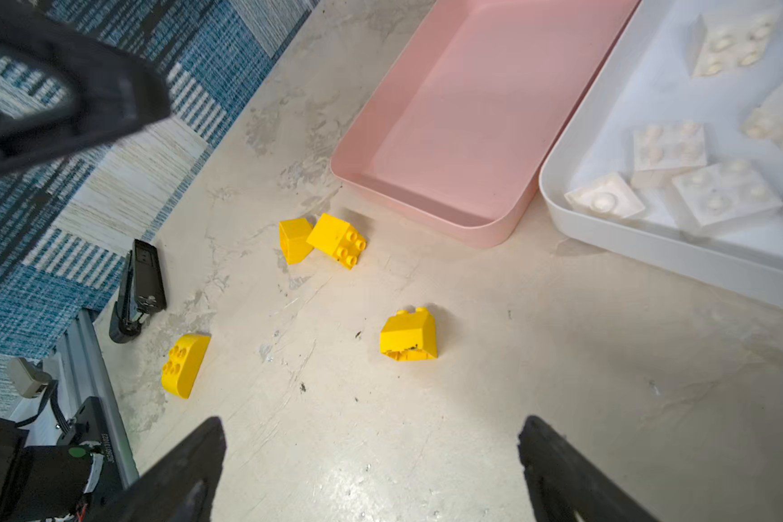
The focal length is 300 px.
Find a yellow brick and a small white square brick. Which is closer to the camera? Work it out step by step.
Yellow brick: pixel (336, 239), depth ≈ 26.7 cm
Small white square brick: pixel (669, 147), depth ≈ 18.2 cm
Compare the depths: 18.2 < 26.7
Closer to the camera: small white square brick
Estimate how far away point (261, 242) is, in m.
0.371
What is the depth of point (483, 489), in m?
0.177
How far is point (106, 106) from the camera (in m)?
0.073
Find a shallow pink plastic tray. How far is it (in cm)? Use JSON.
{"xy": [444, 147], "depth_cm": 28.9}
